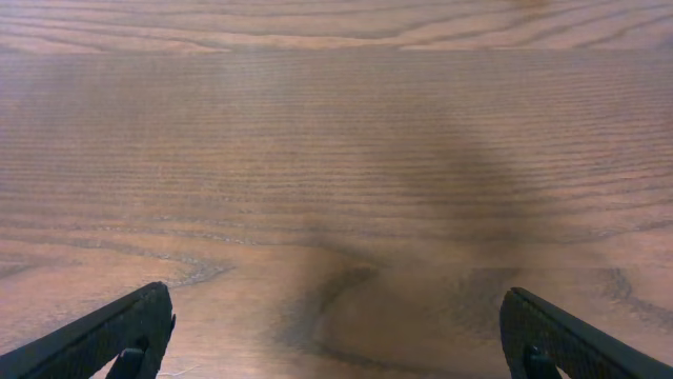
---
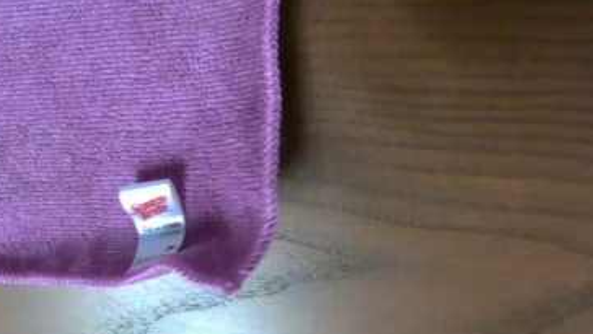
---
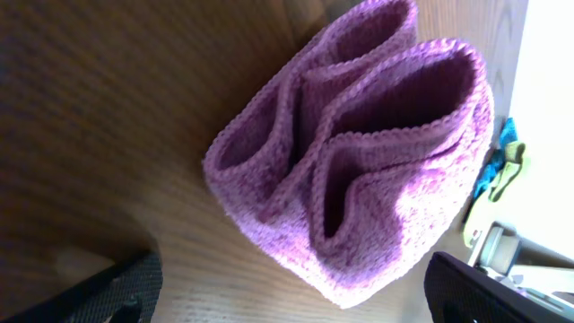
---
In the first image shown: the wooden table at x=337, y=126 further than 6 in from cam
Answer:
Yes
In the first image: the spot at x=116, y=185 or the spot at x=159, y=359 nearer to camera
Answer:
Out of the spot at x=116, y=185 and the spot at x=159, y=359, closest to the camera is the spot at x=159, y=359.
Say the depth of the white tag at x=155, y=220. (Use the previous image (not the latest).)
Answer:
Along the camera's viewing axis, the white tag at x=155, y=220 is 7.4 in out.
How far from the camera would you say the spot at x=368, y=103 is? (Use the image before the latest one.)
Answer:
Seen from the camera, the spot at x=368, y=103 lies at a depth of 7.3 in.
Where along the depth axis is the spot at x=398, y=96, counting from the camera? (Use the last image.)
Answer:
The spot at x=398, y=96 sits 3.7 in from the camera.
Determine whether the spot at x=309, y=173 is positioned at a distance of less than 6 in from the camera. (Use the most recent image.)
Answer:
Yes
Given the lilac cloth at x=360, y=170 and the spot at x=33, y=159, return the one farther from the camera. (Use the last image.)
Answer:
Comparing the lilac cloth at x=360, y=170 with the spot at x=33, y=159, the object at greater depth is the lilac cloth at x=360, y=170.
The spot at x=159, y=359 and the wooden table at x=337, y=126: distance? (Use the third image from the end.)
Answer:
Measured point to point, the spot at x=159, y=359 and the wooden table at x=337, y=126 are 7.1 in apart.
